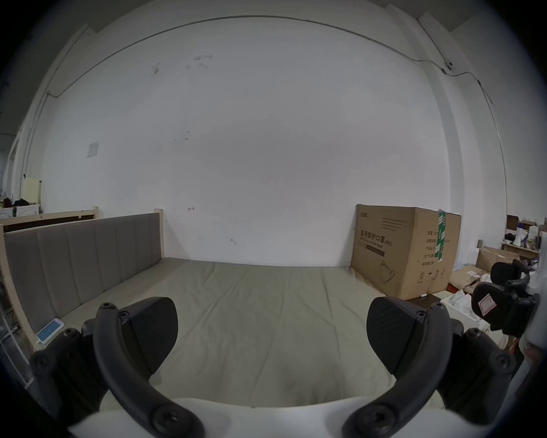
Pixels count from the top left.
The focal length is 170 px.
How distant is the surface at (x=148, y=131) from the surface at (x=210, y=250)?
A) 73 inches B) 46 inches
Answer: B) 46 inches
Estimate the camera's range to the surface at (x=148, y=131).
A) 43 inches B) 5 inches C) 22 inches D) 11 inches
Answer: A) 43 inches
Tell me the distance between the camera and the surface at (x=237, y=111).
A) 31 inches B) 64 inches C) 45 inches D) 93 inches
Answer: C) 45 inches
